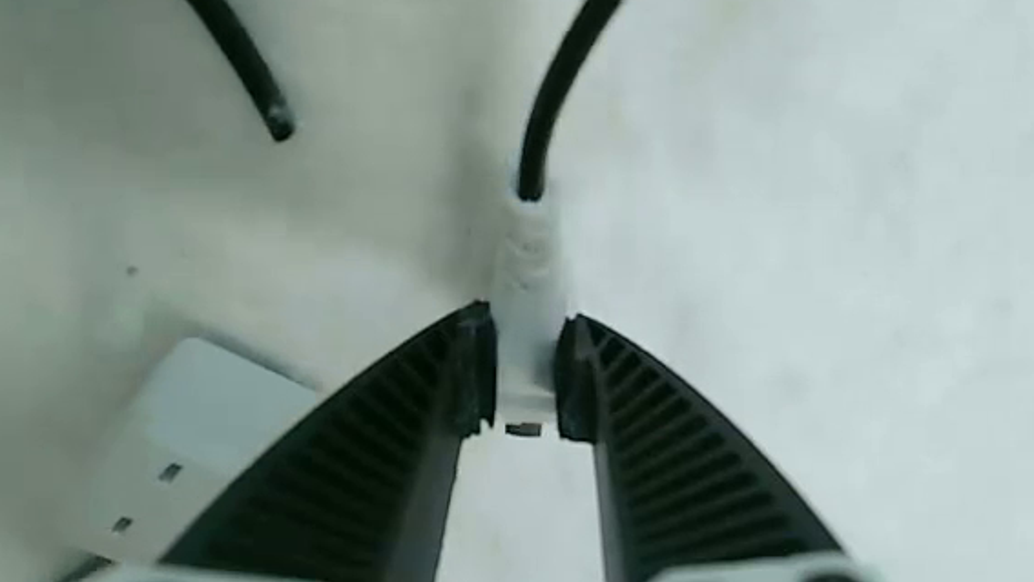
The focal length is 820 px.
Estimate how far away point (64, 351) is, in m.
0.141
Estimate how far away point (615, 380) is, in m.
0.115
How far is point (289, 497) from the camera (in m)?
0.091
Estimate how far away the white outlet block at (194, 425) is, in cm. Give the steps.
Actual size ≈ 4.5 cm
Edge pixels: (84, 533), (257, 365)
Size in the image = sqrt((257 - 84)^2 + (533 - 365)^2) = 241 px
Distance from the camera = focal length * actual size / size in the image = 820 * 4.5 / 241 = 15.3 cm
